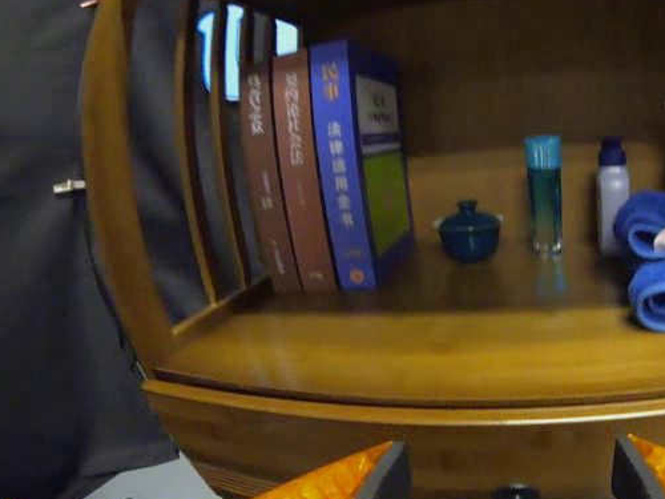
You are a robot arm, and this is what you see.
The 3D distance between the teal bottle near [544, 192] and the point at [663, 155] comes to 18.3 cm.
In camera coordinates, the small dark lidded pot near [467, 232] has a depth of 40.9 cm.
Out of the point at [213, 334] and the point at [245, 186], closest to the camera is the point at [213, 334].
